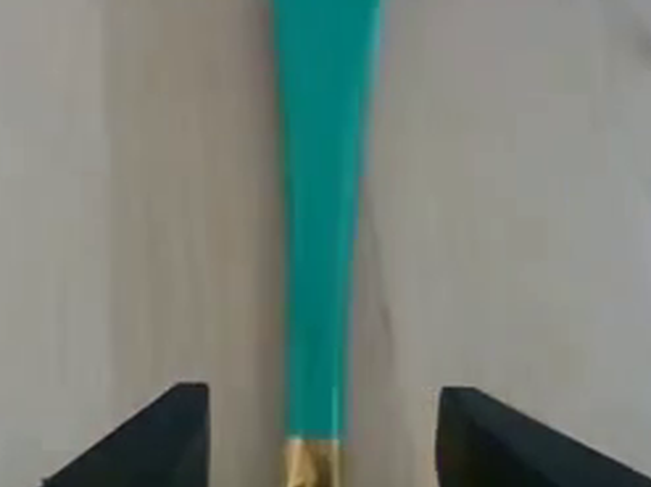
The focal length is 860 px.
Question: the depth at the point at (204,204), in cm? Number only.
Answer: 14.6

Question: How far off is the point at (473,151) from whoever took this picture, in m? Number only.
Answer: 0.162

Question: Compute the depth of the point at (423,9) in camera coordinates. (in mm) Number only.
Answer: 173

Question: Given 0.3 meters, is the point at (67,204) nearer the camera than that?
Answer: Yep

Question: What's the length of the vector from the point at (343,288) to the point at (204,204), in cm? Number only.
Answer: 2.8

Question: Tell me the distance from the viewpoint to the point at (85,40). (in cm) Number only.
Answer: 15.4

